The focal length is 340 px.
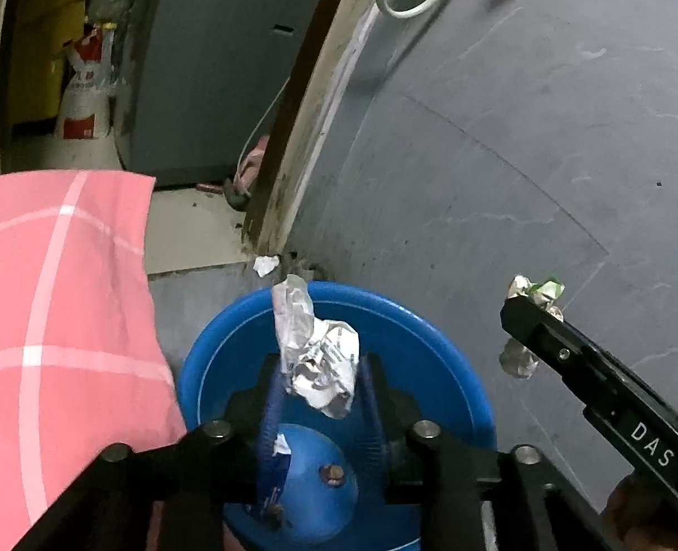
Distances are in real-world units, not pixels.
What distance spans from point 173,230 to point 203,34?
22.84 inches

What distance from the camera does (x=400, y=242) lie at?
74.3cm

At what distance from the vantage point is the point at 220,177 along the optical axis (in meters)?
1.108

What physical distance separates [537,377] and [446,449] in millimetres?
581

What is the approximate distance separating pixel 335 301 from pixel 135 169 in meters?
0.894

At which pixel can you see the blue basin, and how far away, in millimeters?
(451,380), 320 millimeters

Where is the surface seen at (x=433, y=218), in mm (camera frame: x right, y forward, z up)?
(191, 665, 114)

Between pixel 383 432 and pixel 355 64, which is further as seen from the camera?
pixel 355 64

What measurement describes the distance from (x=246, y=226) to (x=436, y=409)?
32.58 inches

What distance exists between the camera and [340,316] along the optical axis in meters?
0.355

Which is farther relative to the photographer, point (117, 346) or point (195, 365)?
point (195, 365)

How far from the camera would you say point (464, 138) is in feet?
1.905

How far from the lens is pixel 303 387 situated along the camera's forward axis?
0.369 ft

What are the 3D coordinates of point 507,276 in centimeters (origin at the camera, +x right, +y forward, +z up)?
(29.8, 55.5, -0.2)

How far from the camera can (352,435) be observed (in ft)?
1.517

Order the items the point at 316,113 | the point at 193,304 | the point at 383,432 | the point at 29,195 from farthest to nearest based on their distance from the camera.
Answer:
the point at 193,304
the point at 316,113
the point at 29,195
the point at 383,432

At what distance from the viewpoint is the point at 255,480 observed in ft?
0.212

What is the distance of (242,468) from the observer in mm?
68
